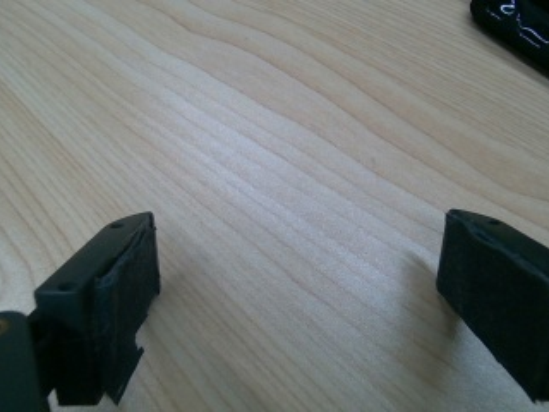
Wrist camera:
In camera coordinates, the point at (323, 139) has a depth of 13 cm.
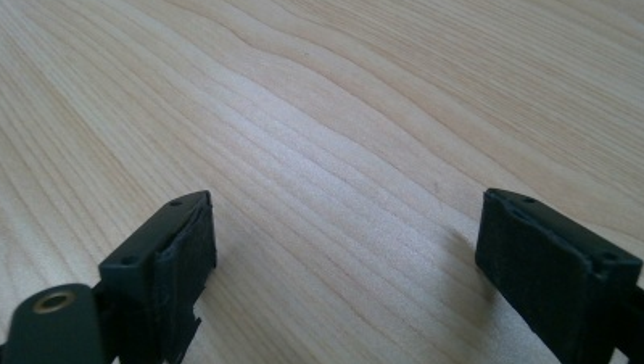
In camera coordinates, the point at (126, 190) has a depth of 11 cm.
